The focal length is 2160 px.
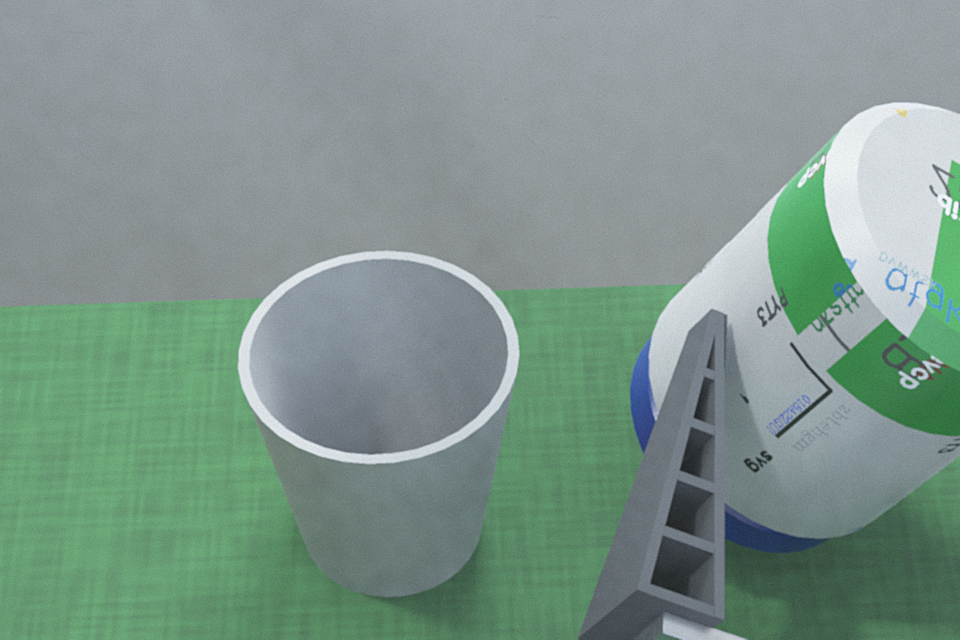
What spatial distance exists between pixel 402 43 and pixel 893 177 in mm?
454

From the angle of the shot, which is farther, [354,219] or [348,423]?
[354,219]

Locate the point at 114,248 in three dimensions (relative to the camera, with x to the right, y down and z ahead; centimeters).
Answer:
(-18.3, -3.6, 108.2)

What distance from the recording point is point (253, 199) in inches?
41.69

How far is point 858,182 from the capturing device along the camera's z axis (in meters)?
0.559

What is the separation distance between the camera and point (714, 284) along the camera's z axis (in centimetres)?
60.6

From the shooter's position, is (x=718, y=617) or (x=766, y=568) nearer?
(x=718, y=617)

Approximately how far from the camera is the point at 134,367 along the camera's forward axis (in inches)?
28.43

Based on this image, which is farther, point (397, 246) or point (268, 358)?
point (397, 246)

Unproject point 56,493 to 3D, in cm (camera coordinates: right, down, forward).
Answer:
(-13.5, 5.5, 68.7)

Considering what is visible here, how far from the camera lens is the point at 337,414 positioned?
2.210 feet

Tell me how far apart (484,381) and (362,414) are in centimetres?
5.1

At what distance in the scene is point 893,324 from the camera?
0.546 metres

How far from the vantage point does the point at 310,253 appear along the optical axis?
3.571 ft

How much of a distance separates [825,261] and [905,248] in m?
0.021

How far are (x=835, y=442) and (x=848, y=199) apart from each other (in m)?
0.069

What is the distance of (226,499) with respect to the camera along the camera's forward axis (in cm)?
68.5

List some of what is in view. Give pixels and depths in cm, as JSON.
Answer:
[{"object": "cup", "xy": [383, 392], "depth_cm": 67.5}]
